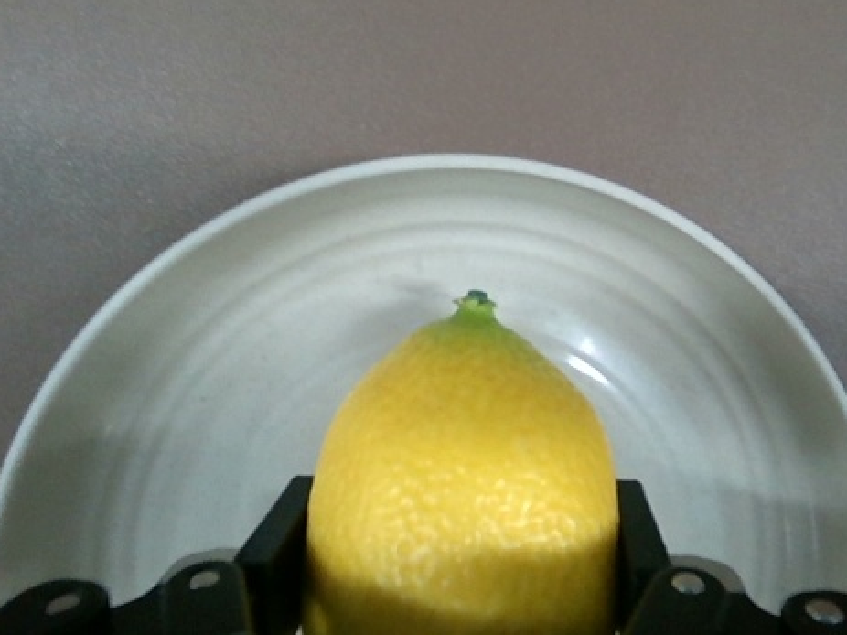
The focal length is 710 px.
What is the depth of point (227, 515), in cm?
16.3
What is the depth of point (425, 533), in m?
0.115
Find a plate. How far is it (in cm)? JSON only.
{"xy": [198, 392], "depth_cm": 15.9}
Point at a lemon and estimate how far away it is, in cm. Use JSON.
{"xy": [461, 535], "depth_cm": 11.4}
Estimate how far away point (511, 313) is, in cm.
16.8
